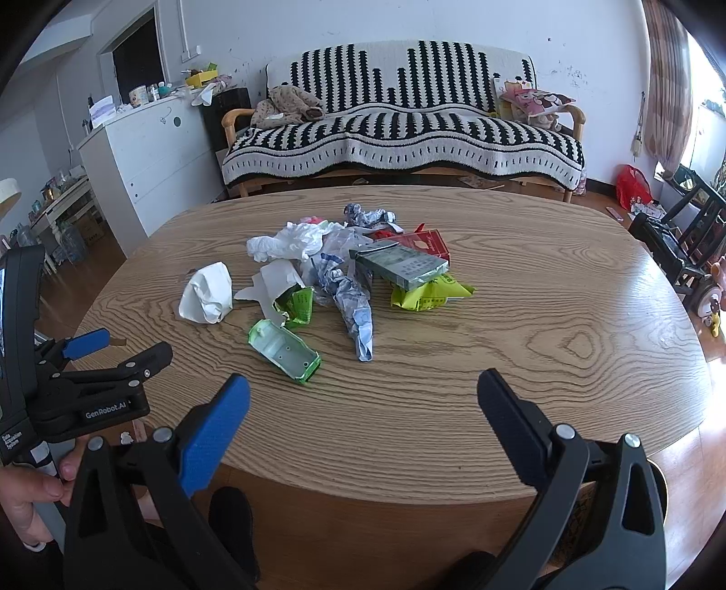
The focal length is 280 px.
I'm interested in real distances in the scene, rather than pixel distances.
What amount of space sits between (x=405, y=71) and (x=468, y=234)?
1362 mm

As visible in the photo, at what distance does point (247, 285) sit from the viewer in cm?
36.9

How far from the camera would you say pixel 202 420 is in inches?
2.87

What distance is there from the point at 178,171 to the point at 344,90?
1053 mm

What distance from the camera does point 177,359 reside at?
0.936 feet

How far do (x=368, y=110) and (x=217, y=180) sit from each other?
3.615 ft

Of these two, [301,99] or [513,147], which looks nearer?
[513,147]

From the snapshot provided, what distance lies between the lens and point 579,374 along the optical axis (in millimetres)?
218

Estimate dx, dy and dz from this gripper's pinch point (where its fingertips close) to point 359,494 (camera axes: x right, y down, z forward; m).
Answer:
(-0.004, 0.117, 0.049)

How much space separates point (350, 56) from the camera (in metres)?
1.136

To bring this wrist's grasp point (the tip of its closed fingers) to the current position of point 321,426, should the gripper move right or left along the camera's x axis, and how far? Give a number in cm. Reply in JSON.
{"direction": "left", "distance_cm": 3.8}

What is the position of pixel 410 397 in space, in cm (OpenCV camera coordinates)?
(4.2, 8.9, 23.5)

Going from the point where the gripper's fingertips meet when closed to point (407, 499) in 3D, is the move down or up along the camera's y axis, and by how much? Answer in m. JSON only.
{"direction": "down", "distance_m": 0.118}

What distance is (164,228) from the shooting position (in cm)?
58.2

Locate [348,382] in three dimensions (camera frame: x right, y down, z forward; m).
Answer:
(-0.014, 0.080, 0.252)

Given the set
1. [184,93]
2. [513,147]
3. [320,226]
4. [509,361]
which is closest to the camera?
[509,361]

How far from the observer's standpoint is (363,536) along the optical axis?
0.500 feet

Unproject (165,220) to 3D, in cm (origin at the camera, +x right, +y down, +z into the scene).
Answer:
(-108.3, -41.7, 120.4)

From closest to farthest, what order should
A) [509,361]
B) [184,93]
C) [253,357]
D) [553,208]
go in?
[509,361], [253,357], [553,208], [184,93]

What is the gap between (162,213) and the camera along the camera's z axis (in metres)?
1.174

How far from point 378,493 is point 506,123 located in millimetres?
1291

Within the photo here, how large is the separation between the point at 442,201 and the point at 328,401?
1.339ft

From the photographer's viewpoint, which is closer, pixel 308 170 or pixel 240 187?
pixel 308 170

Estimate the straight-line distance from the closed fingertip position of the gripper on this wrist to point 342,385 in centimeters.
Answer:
13.1

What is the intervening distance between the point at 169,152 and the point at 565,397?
1826 mm

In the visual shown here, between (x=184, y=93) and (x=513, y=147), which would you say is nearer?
(x=513, y=147)

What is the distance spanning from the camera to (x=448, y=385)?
0.784 ft
